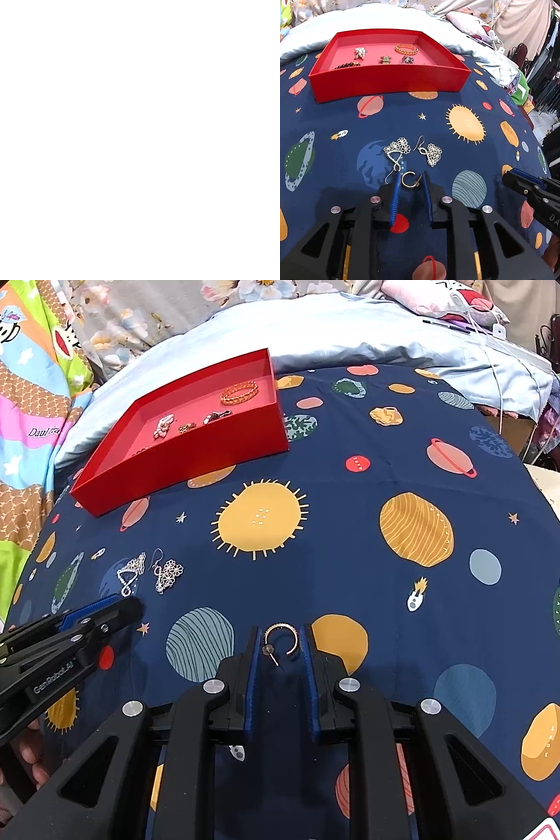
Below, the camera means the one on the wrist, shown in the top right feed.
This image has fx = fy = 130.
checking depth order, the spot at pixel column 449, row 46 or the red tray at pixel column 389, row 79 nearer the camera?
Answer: The red tray at pixel column 389, row 79
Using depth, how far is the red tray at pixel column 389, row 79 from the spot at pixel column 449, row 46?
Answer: 33.8 centimetres
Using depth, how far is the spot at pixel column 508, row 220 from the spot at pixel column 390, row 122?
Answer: 20.6 centimetres
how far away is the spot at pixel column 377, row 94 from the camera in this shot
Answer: 17.2 centimetres
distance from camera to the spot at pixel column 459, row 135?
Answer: 17.3 centimetres
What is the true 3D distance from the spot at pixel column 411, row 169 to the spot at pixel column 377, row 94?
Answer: 11.3 centimetres
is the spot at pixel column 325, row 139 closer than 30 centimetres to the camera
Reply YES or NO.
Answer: YES
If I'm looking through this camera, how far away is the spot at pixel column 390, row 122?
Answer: 15.5 centimetres
